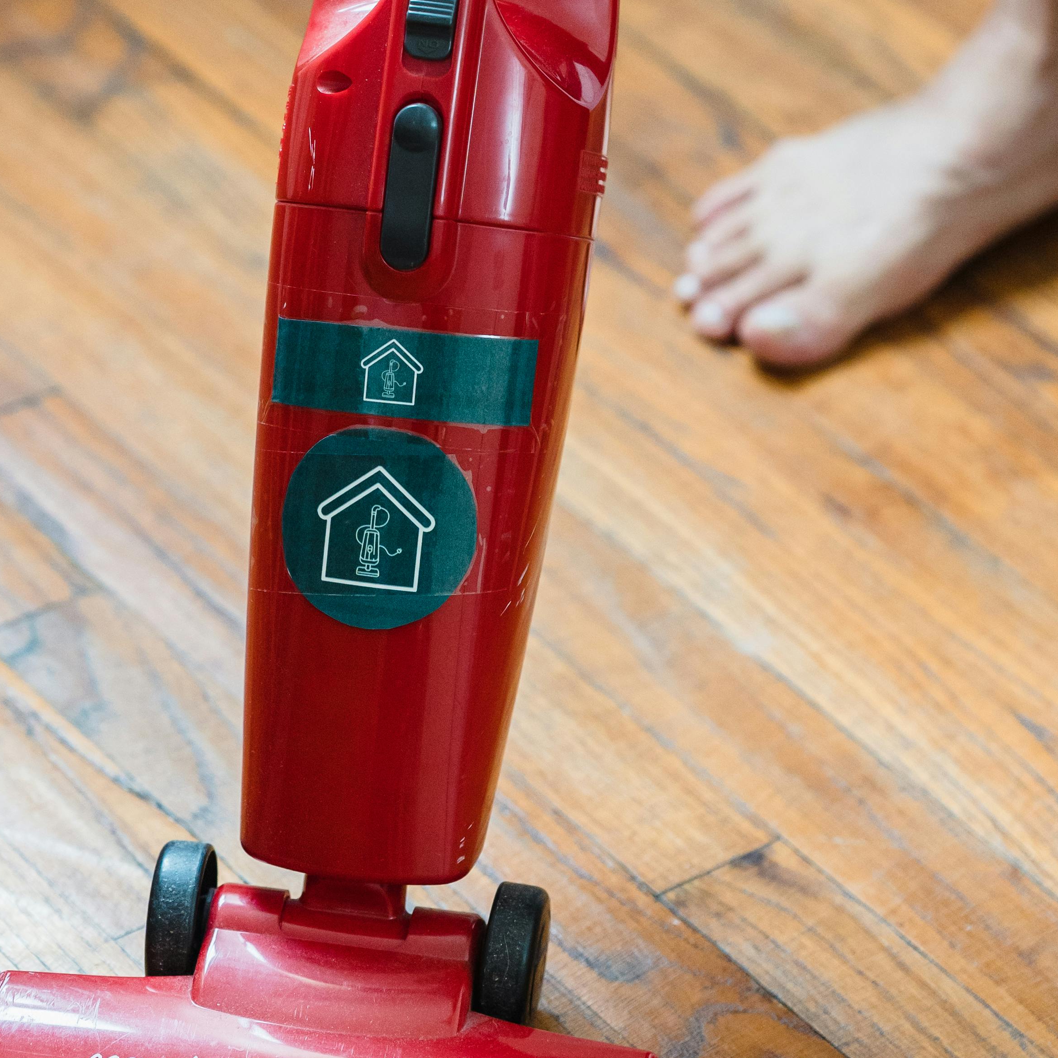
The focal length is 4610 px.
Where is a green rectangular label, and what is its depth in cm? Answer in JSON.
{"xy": [405, 373], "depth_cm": 156.5}
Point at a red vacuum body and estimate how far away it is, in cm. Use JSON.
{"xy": [392, 506], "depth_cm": 157.4}
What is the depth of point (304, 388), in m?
1.574
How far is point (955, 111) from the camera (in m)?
2.075
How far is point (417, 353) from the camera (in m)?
1.563
